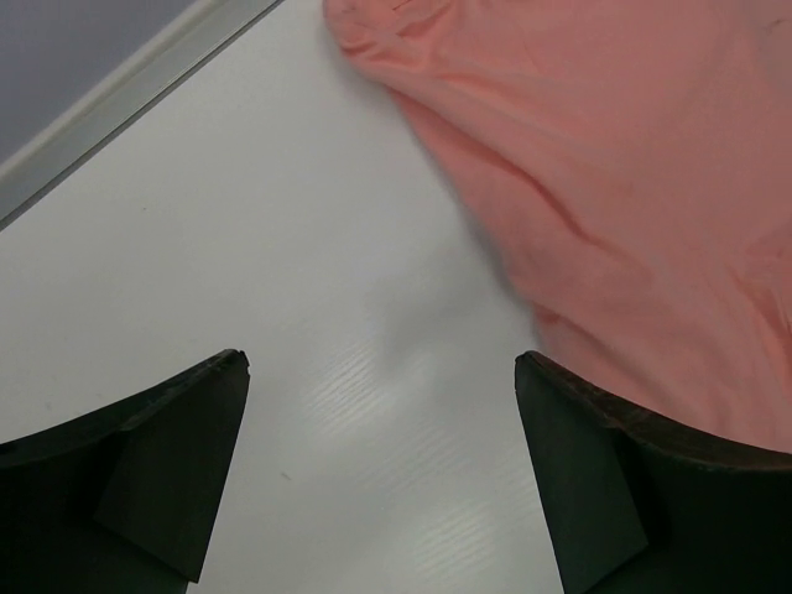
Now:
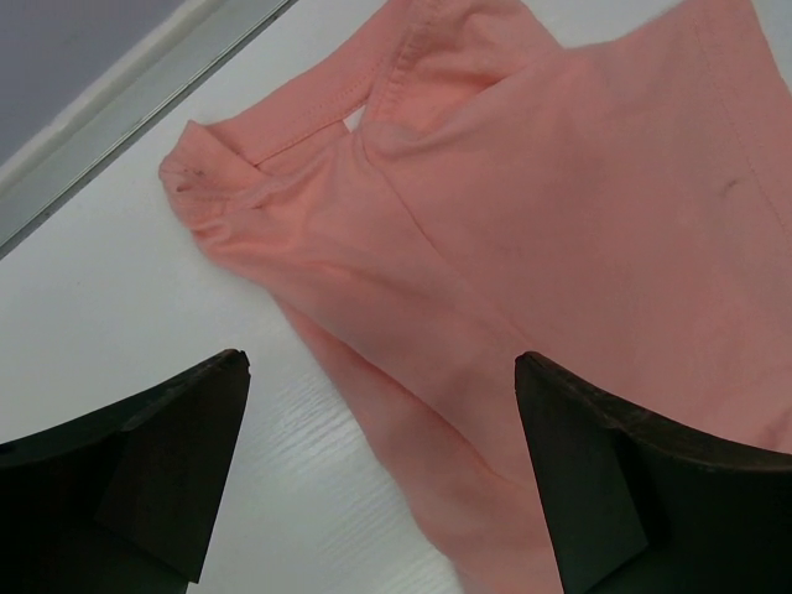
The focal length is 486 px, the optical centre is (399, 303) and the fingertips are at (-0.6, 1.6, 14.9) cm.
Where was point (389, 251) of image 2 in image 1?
[503, 69]
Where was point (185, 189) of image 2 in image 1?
[348, 12]
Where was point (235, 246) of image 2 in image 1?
[381, 61]
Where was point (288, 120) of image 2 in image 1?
out of view
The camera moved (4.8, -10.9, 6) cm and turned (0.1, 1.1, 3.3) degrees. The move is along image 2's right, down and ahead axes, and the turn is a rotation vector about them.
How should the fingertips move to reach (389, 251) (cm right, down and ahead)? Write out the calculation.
Same point in image 1: (503, 69)
Lens distortion: small
With the camera's turn undone = (503, 69) rotated by (-0.1, -1.1, -3.3) degrees = (480, 66)
Disparity in y = 66 - 251 = -185 px
Pixels from centre = 66 - 303 = -237 px
Depth = (focal length * move down - pixels from centre * move ahead) / disparity = (486 * (-10.9) - (-237) * 6) / (-185) = (-5297.4 - (-1422)) / (-185) = -3875.4 / (-185) = 20.9 cm
Right of the camera = (x - centre x) * depth / focal length = (389 - 399) * 20.9 / 486 = -0.4 cm
Down from the camera = (y - centre y) * depth / focal length = (251 - 303) * 20.9 / 486 = -2.2 cm
From the fingertips = (right, down, depth) - fingertips = (-0.4, -2.2, 20.9) - (-0.6, 1.6, 14.9) = (0.2, -3.8, 6.0) cm
Between the fingers? no
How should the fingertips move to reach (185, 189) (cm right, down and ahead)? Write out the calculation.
Same point in image 1: (348, 12)
Lens distortion: small
With the camera's turn undone = (348, 12) rotated by (-0.1, -1.1, -3.3) degrees = (322, 16)
Disparity in y = 16 - 189 = -173 px
Pixels from centre = 16 - 303 = -287 px
Depth = (focal length * move down - pixels from centre * move ahead) / disparity = (486 * (-10.9) - (-287) * 6) / (-173) = (-5297.4 - (-1722)) / (-173) = -3575.4 / (-173) = 20.7 cm
Right of the camera = (x - centre x) * depth / focal length = (185 - 399) * 20.7 / 486 = -9.1 cm
Down from the camera = (y - centre y) * depth / focal length = (189 - 303) * 20.7 / 486 = -4.9 cm
From the fingertips = (right, down, depth) - fingertips = (-9.1, -4.9, 20.7) - (-0.6, 1.6, 14.9) = (-8.5, -6.5, 5.8) cm
Between the fingers? no
